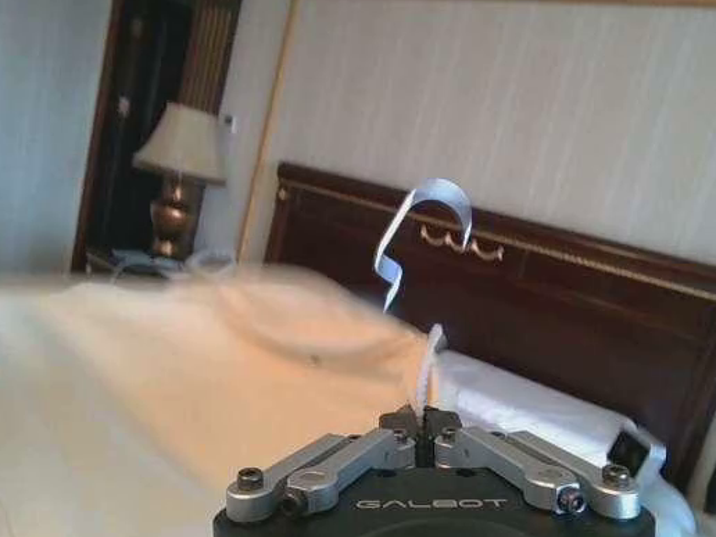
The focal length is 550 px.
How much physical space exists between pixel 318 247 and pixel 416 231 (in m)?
0.500

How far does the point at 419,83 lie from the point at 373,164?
373 millimetres

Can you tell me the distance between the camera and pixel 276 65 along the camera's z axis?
8.862 ft

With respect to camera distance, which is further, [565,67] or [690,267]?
[565,67]

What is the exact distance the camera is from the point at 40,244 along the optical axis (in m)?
3.579

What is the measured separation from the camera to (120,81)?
3.582 metres

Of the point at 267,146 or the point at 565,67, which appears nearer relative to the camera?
the point at 565,67

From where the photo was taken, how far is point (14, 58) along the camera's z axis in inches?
127.15

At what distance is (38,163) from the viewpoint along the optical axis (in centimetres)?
345.3

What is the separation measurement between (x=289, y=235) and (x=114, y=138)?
5.874 feet

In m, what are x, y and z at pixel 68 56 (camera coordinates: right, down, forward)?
(-1.744, -1.280, 3.441)

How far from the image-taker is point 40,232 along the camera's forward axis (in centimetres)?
356.1

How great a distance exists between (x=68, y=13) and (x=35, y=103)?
1.870 ft

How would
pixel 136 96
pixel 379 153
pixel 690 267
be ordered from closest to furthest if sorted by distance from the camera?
pixel 690 267 → pixel 379 153 → pixel 136 96

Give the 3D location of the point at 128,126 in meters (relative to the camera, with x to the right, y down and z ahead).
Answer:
(-1.487, -0.916, 3.665)

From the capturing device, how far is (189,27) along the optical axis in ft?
11.335

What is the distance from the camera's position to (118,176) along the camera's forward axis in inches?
145.12

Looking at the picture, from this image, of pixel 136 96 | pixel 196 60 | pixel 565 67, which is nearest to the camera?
pixel 565 67

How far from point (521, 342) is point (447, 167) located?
2.417 ft

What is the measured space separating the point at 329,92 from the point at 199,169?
28.08 inches

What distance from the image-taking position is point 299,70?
8.591 feet

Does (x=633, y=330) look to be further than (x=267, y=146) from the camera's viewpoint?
No

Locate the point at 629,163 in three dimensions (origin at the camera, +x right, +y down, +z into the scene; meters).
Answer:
(0.896, -0.348, 1.774)
